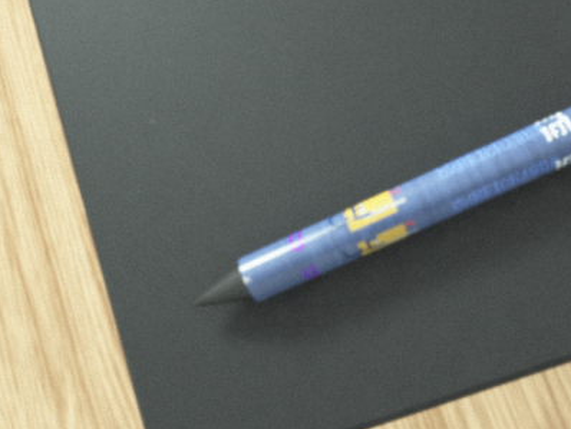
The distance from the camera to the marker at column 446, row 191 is 15.8 cm.
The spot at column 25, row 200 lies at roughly 114.9 cm from the camera.
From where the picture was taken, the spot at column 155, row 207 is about 18.7 cm away.
